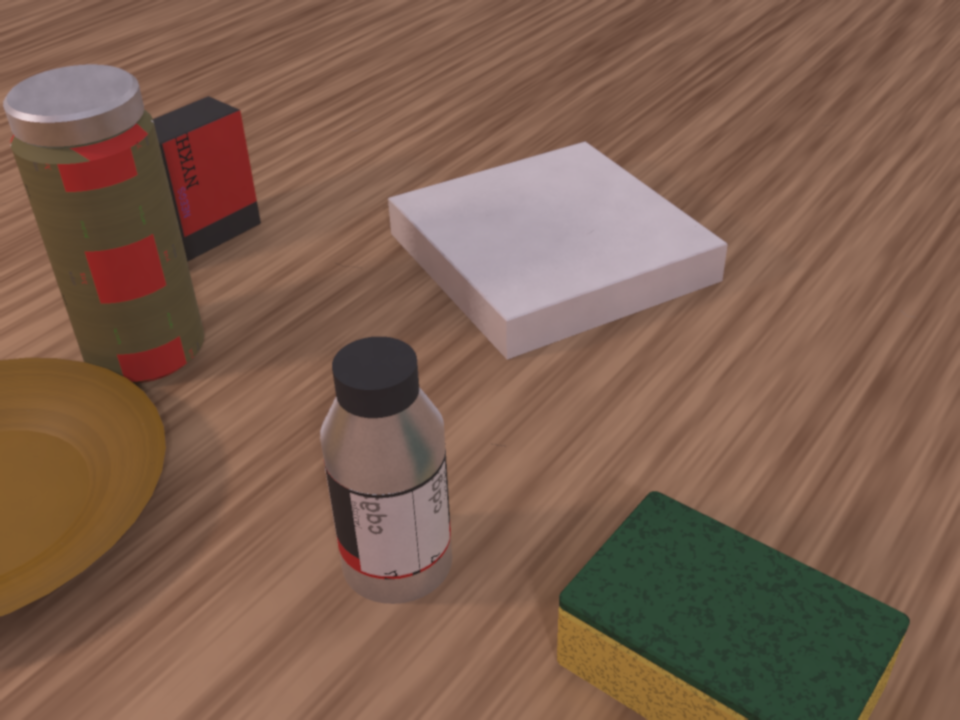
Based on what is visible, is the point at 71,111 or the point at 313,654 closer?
the point at 313,654

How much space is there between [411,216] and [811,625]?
33.3 centimetres

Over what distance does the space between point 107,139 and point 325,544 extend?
0.196 meters

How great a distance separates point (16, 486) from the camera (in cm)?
46.1

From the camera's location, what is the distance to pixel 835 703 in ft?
1.071

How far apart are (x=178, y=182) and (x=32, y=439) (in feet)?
0.561

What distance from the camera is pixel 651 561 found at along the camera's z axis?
37.3 centimetres

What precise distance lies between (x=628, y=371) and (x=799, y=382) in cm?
8.4

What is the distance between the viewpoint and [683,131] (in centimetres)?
72.3

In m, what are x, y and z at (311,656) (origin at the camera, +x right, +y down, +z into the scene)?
(-0.064, 0.112, 0.392)

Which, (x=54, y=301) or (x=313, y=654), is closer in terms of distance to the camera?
(x=313, y=654)

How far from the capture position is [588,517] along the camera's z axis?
443 mm

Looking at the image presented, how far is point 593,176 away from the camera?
623mm

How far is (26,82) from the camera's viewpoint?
17.95 inches

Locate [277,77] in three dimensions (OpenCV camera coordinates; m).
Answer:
(-0.159, -0.222, 0.812)

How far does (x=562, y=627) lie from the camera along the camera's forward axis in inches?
14.54

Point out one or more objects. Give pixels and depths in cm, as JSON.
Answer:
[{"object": "box", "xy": [553, 246], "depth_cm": 56.3}, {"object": "jar", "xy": [106, 218], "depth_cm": 45.7}]

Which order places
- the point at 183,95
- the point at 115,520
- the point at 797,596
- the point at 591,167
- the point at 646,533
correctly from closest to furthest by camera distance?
the point at 797,596 < the point at 646,533 < the point at 115,520 < the point at 591,167 < the point at 183,95
